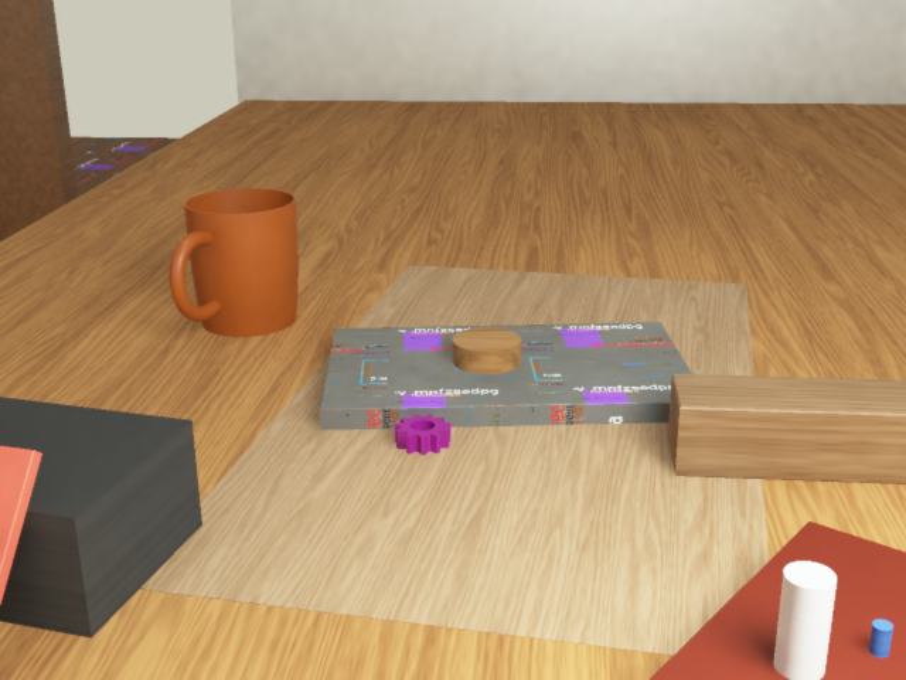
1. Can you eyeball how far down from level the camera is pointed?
21°
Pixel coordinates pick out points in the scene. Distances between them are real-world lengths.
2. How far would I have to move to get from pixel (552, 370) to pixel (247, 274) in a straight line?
22.1 cm
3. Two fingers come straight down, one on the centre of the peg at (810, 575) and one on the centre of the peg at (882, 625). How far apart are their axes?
3.1 cm
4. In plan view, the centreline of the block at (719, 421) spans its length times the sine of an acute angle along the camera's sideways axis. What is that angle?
84°
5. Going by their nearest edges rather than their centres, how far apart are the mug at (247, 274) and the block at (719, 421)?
29.2 cm
